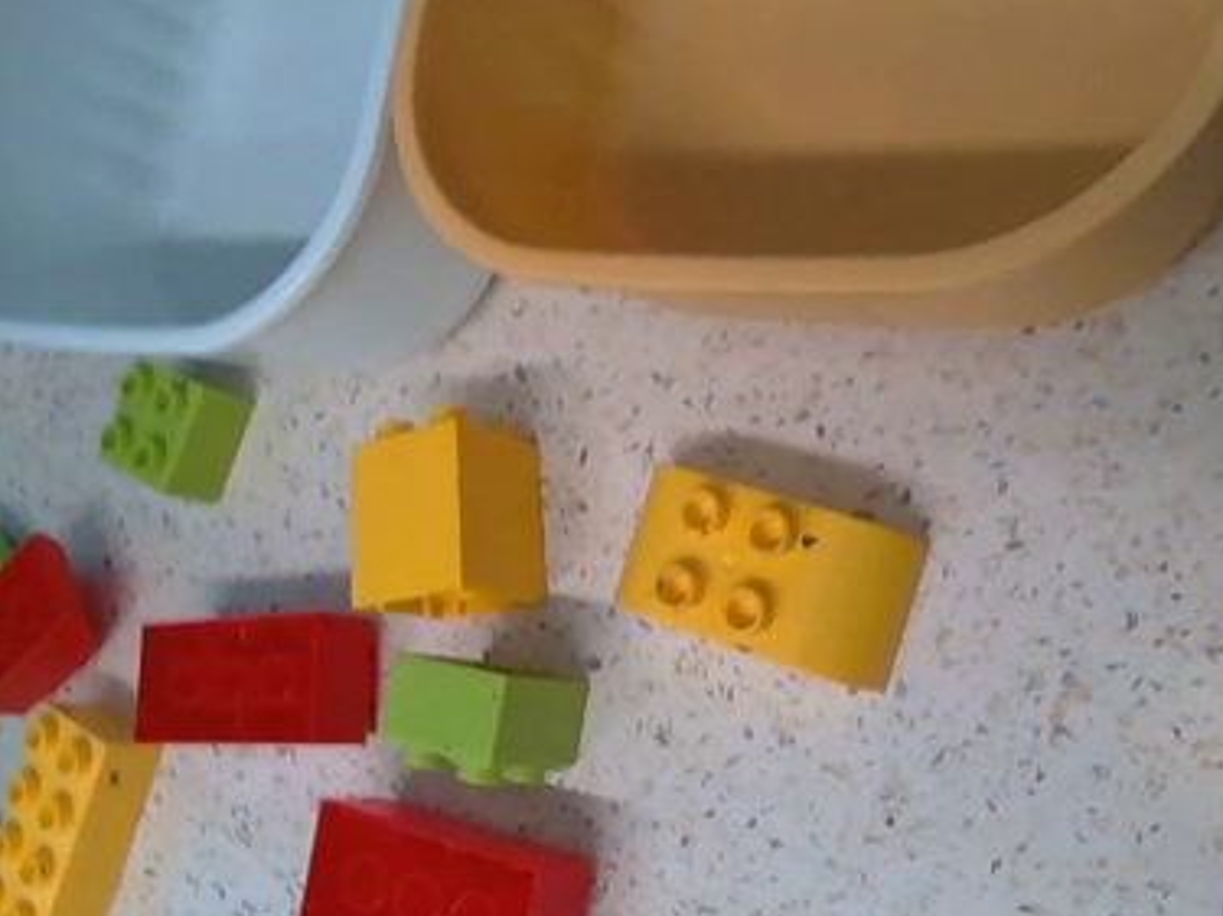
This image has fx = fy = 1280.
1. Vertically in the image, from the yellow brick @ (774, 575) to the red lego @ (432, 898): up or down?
down
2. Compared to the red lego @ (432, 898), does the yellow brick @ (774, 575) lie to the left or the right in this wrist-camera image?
right
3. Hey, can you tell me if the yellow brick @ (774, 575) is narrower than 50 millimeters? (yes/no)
yes
